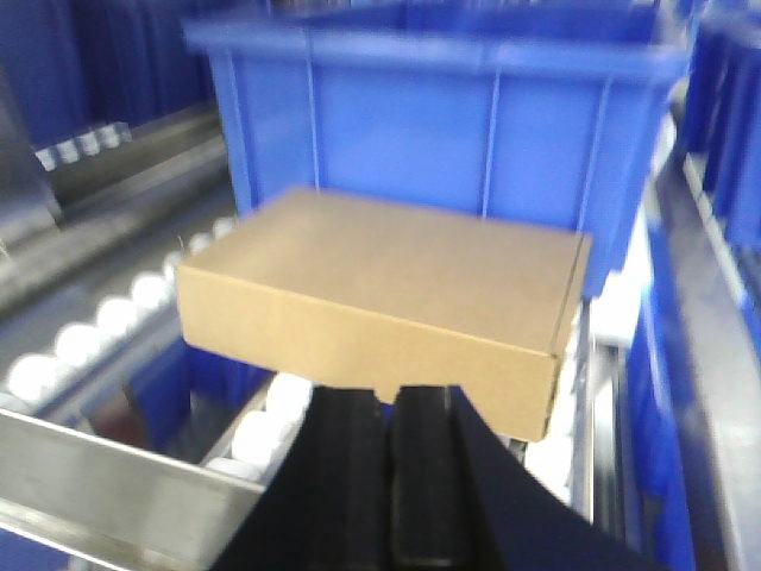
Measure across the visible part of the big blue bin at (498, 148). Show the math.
Real size: about 31.4 cm
Edge pixels: (228, 141), (651, 152)
Size in pixels = sqrt((651 - 228)^2 + (152 - 141)^2) = 423 px
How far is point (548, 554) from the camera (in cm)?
6.2
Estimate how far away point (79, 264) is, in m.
0.467
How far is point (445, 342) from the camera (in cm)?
29.4
